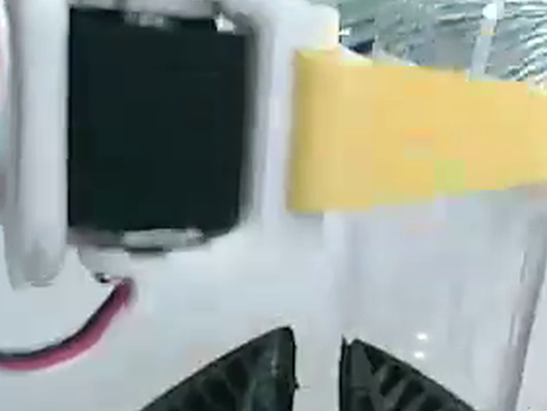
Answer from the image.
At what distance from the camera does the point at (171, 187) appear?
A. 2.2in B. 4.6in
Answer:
B.
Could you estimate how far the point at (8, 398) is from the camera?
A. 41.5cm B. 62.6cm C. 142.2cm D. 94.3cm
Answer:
A.
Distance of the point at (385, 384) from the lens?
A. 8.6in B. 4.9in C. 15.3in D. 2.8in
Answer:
B.
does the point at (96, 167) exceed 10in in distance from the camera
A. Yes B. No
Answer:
B.
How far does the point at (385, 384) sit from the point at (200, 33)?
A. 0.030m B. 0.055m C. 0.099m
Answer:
B.
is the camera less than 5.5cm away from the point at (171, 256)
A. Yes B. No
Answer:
B.
